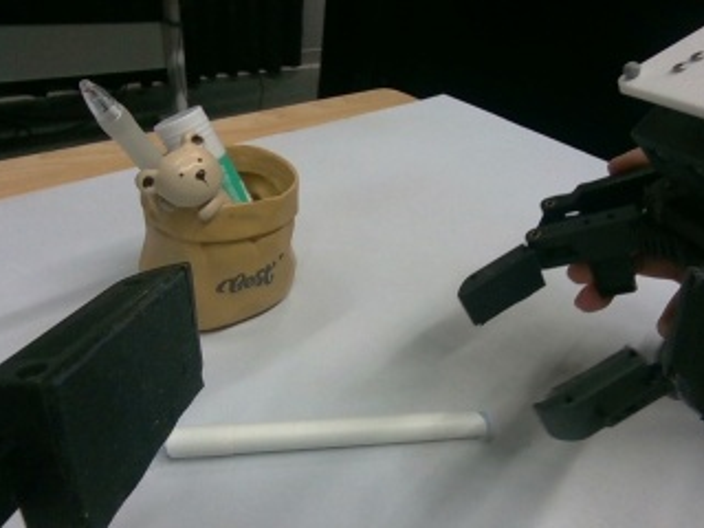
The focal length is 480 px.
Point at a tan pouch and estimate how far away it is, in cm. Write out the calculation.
Location: (236, 249)
Endpoints: (147, 234), (290, 239)
Size in the image = sqrt((290 - 147)^2 + (239 - 234)^2) = 143 px
Actual size: about 7.0 cm
Distance = focal length * actual size / size in the image = 480 * 7.0 / 143 = 23.5 cm
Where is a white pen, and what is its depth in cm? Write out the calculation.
Location: (117, 122)
Endpoints: (79, 82), (158, 166)
Size in the image = sqrt((158 - 79)^2 + (166 - 82)^2) = 115 px
Actual size: about 4.2 cm
Distance = focal length * actual size / size in the image = 480 * 4.2 / 115 = 17.5 cm
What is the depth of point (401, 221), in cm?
38.7
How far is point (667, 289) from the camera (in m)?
0.371
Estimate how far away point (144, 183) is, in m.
0.199
